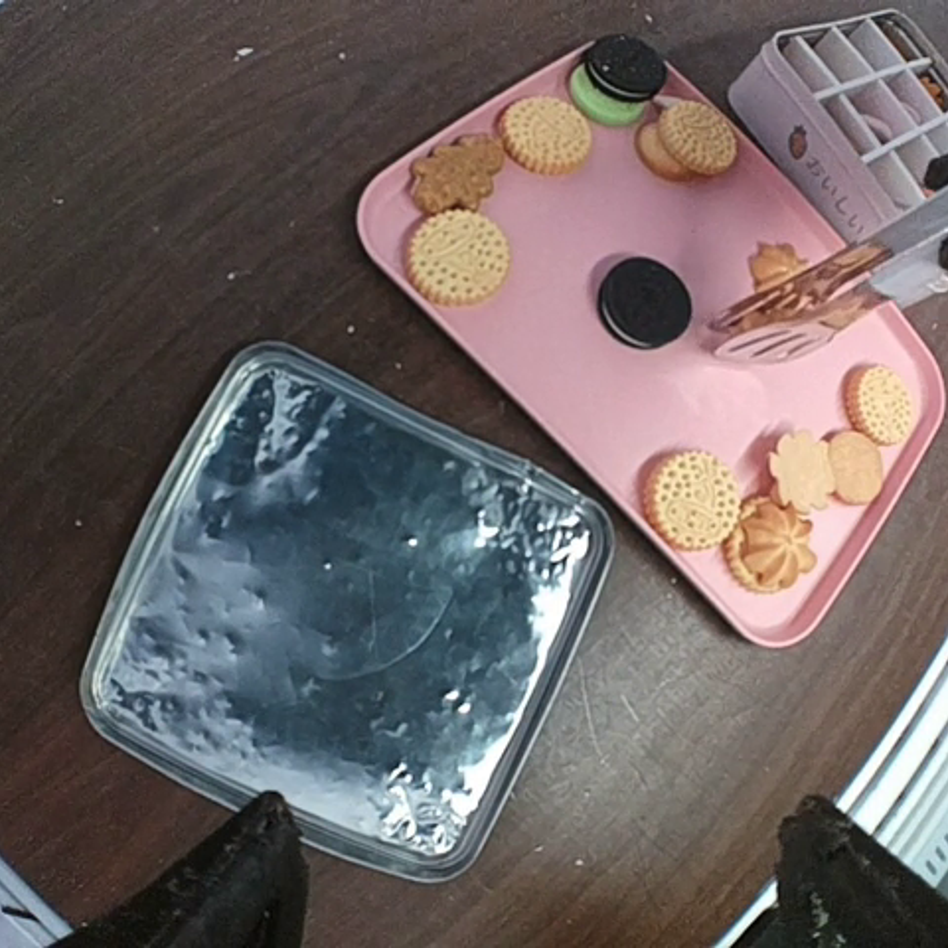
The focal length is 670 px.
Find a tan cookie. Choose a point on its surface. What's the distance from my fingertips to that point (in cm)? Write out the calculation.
Where the fingertips would meet: pixel (542, 839), depth ≈ 9.3 cm
Tan cookie: pixel (459, 247), depth ≈ 28.6 cm
Forward = object depth − fingertip depth = 28.6 − 9.3 = 19.3 cm
Right of the fingertips ≈ -3.6 cm
Down from the fingertips ≈ -16.5 cm
Total distance = √(forward² + right² + down²) = √(19.3² + (-3.6)² + (-16.5)²) = 25.6 cm
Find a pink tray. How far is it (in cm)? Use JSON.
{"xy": [621, 405], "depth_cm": 30.8}
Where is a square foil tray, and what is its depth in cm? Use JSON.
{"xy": [352, 601], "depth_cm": 26.8}
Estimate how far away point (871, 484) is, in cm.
33.6
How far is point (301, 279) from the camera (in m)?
0.280
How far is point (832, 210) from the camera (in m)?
0.346
